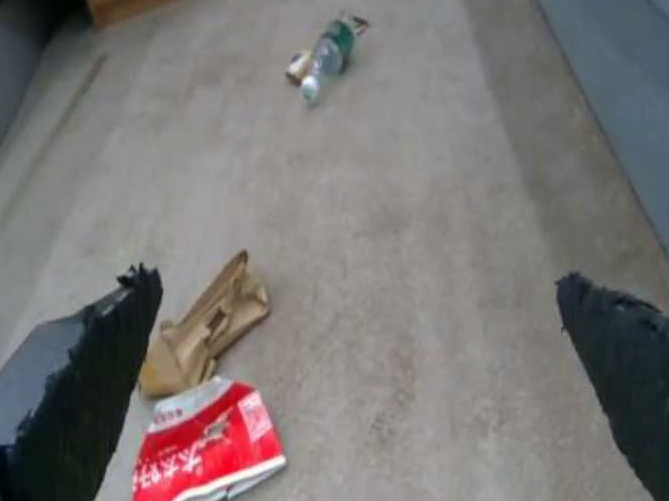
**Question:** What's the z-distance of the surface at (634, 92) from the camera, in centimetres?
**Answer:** 55.9 cm.

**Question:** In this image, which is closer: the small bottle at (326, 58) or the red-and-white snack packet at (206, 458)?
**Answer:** Should be the red-and-white snack packet.

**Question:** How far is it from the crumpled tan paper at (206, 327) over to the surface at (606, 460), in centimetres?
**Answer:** Best guess: 43.2 cm.

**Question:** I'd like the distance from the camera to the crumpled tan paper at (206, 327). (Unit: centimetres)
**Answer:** It's about 58.6 cm away.

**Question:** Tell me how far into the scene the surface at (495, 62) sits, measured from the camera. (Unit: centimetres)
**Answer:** I'd say 85.0 cm.

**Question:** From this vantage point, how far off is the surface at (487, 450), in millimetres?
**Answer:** Close to 452 mm.

